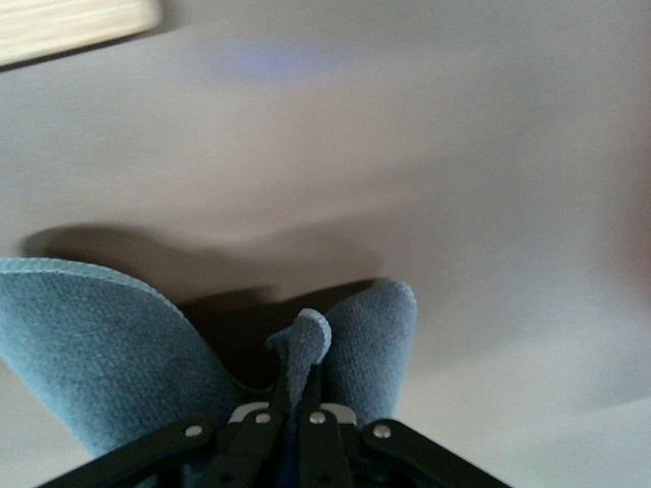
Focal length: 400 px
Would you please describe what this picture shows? A black gripper is pinching a blue-grey cloth above a plain, pale surface, with the corner of a light wooden object visible at the upper left.
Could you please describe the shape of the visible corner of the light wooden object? The visible corner is rounded.
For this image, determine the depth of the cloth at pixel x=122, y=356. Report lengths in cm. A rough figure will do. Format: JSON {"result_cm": 14}
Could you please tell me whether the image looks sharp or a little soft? The image looks a little soft and grainy.
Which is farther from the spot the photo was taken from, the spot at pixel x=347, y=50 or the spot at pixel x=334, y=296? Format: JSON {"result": "spot at pixel x=334, y=296"}
